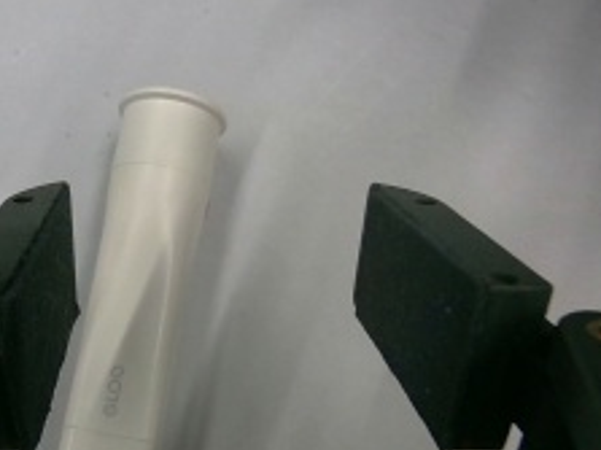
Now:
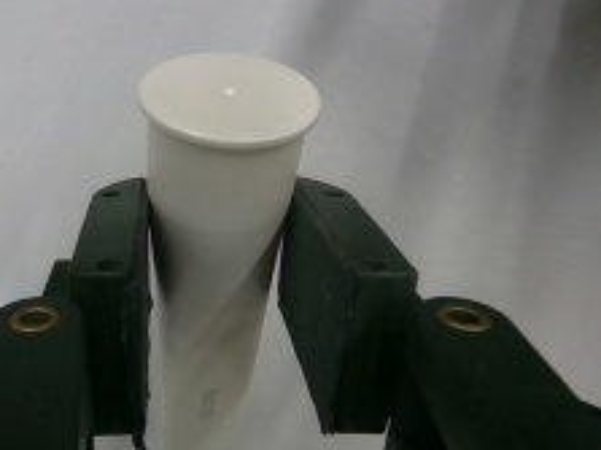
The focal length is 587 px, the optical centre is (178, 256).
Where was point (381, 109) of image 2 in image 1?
[442, 9]
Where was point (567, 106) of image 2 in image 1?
out of view
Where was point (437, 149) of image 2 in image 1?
[507, 58]
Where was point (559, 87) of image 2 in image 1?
out of view
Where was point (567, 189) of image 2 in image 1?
out of view
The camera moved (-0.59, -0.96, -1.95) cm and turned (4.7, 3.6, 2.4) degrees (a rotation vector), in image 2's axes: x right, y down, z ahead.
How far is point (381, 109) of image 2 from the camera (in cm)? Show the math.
Match in image 1: (442, 9)
Lens distortion: small
Without the rotation = (442, 9) rotated by (-4.7, -3.6, -2.4) degrees = (383, 60)
Disparity in y = 60 − 109 = -49 px
Pixels from centre = 60 − 256 = -196 px
Depth = (focal length × move down − pixels from centre × move ahead) ÷ disparity = (587 × (-0.96) − (-196) × (-1.95)) ÷ (-49) = (-563.52 − 382.2) ÷ (-49) = -945.72 ÷ (-49) = 19.3 cm
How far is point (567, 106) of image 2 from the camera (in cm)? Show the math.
Match in image 1: out of view, so can't triangulate
Depth ≈ 18.8 cm
